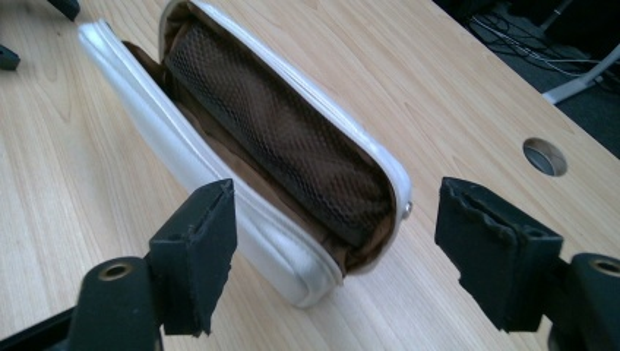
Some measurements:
Prompt: Which one is closer up, the case at (x=278, y=138) or pixel (x=603, y=119)?
Response: the case at (x=278, y=138)

Prompt: How far does the camera sit from pixel (x=369, y=54)? I need it in cm.
Response: approximately 36.6 cm

Prompt: Say which is nearer to the lens: pixel (x=459, y=132) or pixel (x=224, y=32).
Response: pixel (x=224, y=32)

Prompt: Estimate depth: pixel (x=239, y=130). I need it in cm.
Response: approximately 21.6 cm

Prompt: Figure out whether pixel (x=547, y=263) or pixel (x=69, y=46) is nearer the camera.
Response: pixel (x=547, y=263)

